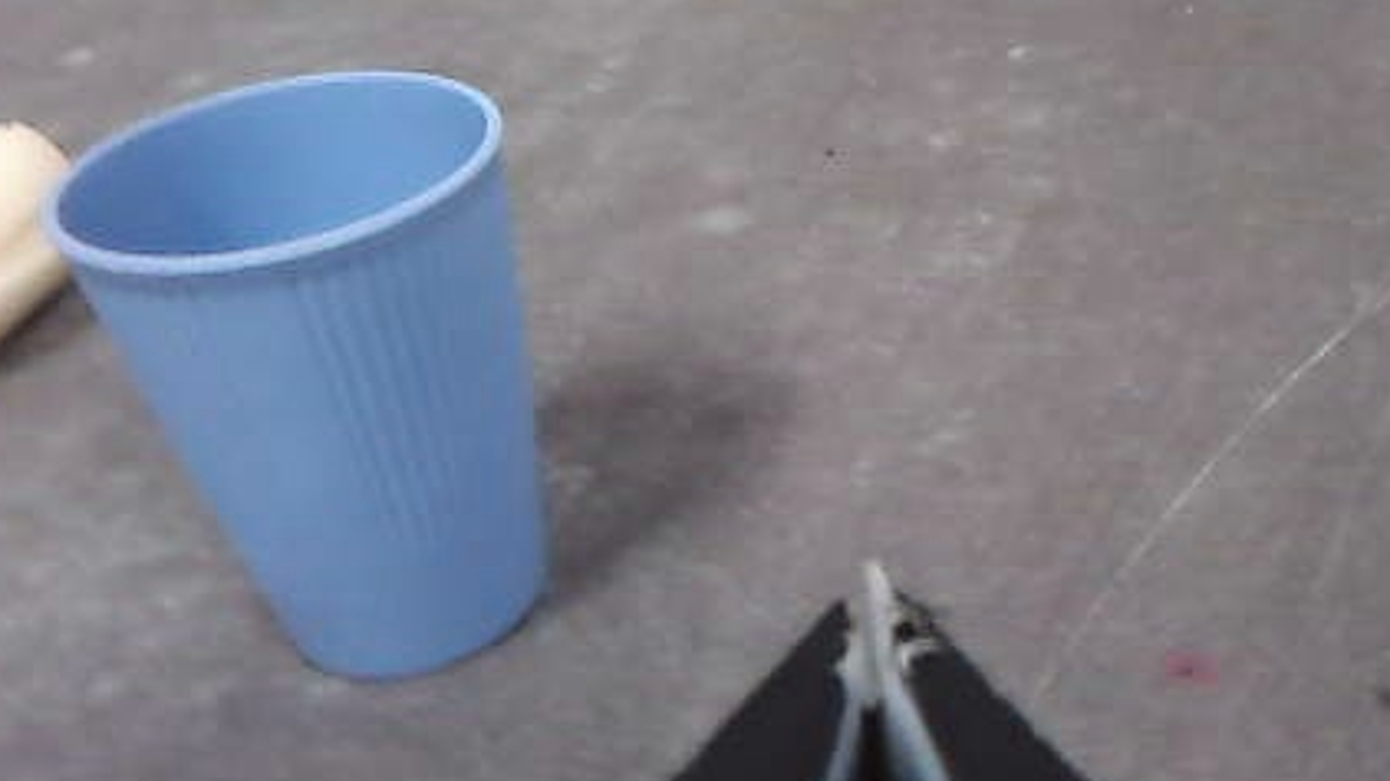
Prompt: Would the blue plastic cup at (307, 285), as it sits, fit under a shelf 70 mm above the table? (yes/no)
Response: no

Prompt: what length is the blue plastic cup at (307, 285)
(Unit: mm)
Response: Best guess, 123 mm.

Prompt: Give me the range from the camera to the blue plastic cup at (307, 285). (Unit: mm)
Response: Depth: 253 mm.

